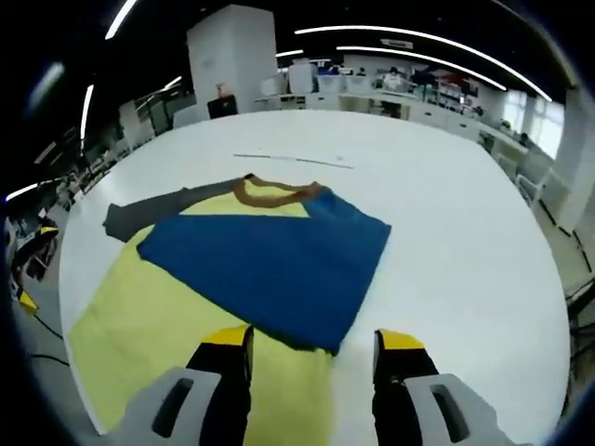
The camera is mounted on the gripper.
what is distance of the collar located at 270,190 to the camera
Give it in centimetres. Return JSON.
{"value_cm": 27.1}

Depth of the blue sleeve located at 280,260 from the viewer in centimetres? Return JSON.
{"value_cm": 18.1}

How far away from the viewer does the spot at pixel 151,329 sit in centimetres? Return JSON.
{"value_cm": 13.3}

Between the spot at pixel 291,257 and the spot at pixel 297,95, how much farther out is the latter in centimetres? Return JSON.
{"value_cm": 169.4}

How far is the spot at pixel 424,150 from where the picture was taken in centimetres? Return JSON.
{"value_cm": 40.0}

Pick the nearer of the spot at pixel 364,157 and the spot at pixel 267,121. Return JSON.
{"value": "spot at pixel 364,157"}

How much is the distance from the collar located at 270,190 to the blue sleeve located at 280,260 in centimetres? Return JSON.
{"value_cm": 13.0}

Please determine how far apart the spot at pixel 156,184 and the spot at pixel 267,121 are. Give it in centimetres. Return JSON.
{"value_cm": 51.2}

